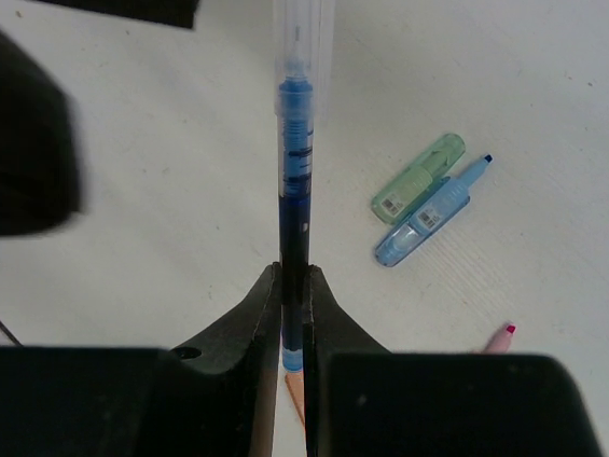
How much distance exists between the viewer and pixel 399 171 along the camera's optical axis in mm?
334

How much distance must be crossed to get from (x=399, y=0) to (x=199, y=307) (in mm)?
299

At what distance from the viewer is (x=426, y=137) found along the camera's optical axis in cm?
33.2

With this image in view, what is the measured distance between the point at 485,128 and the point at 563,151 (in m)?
0.06

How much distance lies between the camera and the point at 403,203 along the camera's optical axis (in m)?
0.32

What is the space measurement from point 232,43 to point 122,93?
105 millimetres

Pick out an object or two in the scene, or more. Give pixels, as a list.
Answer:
- thin blue clear-capped pen (293, 127)

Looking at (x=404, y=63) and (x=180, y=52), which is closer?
(x=404, y=63)

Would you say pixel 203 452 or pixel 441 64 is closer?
pixel 203 452

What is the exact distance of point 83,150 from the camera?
0.37 m

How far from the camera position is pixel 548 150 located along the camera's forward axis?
319 mm

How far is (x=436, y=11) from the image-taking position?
0.33 meters

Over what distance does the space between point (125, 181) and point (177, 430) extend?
35.2 cm

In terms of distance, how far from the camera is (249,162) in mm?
351

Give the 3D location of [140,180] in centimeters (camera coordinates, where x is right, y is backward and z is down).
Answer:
(-14.0, -36.4, -4.1)

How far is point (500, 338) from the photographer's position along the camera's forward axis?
0.32 metres

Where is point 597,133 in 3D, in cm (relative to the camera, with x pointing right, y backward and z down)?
(22.3, -31.4, -7.3)
